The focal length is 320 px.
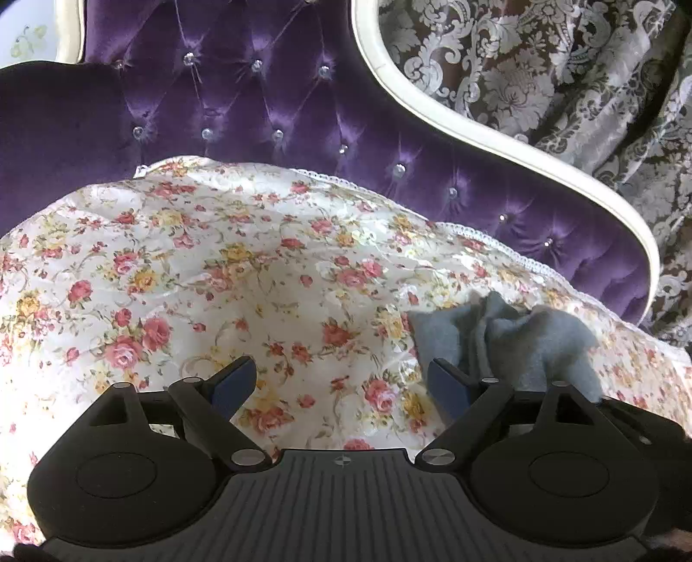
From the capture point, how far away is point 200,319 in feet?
0.712

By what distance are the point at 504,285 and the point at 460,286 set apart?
8.6 centimetres

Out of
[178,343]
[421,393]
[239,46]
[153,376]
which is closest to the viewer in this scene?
[153,376]

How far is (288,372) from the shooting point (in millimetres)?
212

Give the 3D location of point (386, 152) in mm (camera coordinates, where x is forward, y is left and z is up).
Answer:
(445, -66, 203)

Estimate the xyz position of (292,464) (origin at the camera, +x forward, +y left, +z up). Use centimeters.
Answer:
(5.9, 1.0, -3.6)

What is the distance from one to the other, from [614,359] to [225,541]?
0.560 metres

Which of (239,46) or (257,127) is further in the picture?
(257,127)

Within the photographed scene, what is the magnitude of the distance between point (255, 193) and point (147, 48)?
0.883ft

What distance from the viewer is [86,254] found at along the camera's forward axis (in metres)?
0.216

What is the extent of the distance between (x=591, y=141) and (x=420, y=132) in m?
0.311

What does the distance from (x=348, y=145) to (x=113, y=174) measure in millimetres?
334

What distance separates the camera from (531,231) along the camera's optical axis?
45.5cm

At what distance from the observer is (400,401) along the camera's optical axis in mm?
221

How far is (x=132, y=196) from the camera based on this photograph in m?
0.289

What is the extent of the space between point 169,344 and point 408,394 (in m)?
0.174

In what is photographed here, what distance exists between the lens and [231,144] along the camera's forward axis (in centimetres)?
41.7

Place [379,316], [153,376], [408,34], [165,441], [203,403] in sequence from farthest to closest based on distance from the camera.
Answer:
1. [408,34]
2. [379,316]
3. [153,376]
4. [203,403]
5. [165,441]

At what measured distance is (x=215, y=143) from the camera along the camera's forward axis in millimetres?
411

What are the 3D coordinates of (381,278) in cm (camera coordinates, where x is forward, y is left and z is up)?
(32.0, -3.9, 1.2)

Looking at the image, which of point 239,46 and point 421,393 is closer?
point 421,393

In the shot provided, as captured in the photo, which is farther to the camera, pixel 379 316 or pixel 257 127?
pixel 257 127

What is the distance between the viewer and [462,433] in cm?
6.8
